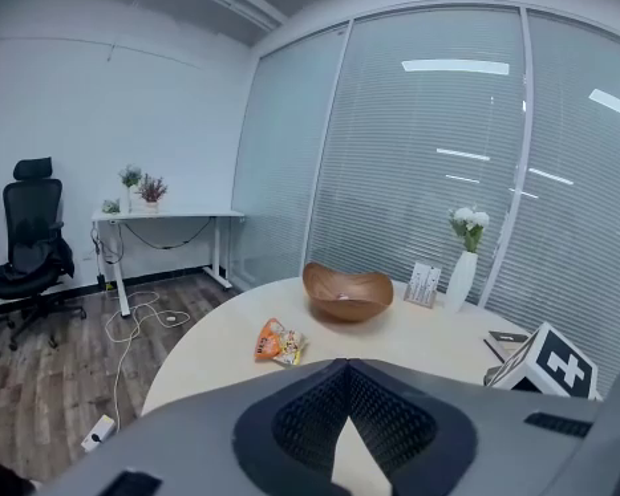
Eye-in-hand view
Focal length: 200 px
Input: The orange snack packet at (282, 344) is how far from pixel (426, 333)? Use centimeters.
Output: The distance is about 35.7 cm.
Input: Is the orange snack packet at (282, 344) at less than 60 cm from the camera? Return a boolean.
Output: True
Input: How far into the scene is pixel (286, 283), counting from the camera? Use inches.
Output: 24.3 in, roughly.
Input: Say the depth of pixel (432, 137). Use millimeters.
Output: Depth: 802 mm.
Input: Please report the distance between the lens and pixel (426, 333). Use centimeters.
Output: Around 41.8 cm.
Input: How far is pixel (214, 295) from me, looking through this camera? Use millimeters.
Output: I'd estimate 1830 mm.
